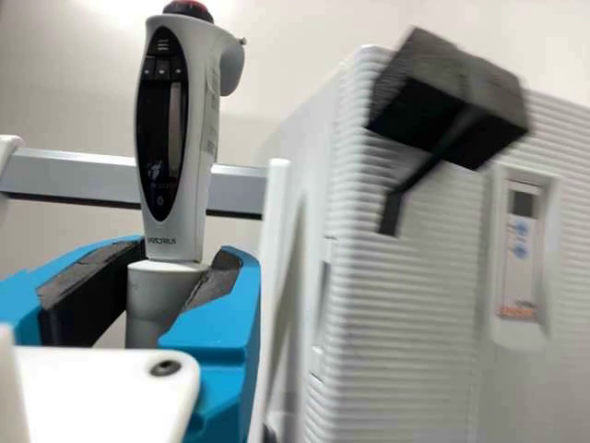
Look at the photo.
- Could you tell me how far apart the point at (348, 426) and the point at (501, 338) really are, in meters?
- 0.151 m
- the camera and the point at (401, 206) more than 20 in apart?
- Nope
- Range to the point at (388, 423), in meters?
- 0.308 m
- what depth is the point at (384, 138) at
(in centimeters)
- 32.1 cm
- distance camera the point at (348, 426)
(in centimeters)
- 30.2 cm
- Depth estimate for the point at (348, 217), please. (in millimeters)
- 316 mm
